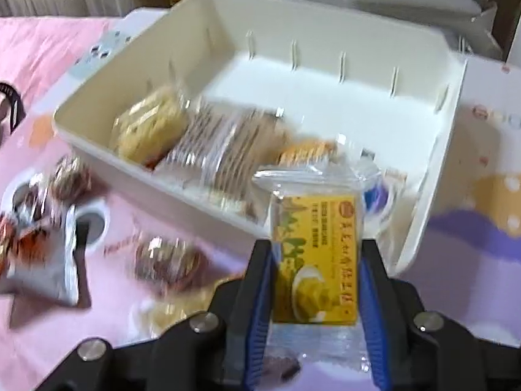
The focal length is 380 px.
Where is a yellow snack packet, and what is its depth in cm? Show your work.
Location: (314, 230)
Edge pixels: (315, 194), (315, 323)
Apparent size = 323 − 194 = 129 px
True size ≈ 4.0 cm
Distance from the camera = focal length × true size / apparent size = 380 × 4.0 / 129 = 11.8 cm
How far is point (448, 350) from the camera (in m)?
0.07
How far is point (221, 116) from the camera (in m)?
0.32
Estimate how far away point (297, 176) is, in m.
0.13
